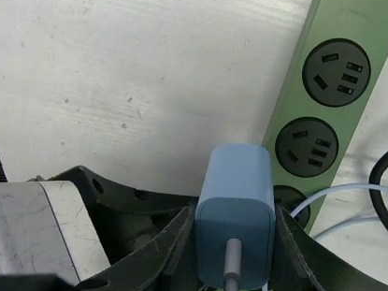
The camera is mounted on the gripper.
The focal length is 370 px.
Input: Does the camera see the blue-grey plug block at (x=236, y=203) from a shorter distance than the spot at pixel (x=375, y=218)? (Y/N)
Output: Y.
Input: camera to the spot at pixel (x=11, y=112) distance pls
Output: 272 millimeters.
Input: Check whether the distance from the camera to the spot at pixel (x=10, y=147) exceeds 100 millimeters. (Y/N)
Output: Y.
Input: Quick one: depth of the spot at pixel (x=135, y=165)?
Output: 266 millimeters.
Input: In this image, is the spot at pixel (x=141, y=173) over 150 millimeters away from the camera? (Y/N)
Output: Y.
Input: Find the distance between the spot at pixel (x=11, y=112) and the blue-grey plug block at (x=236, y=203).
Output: 209 millimeters.
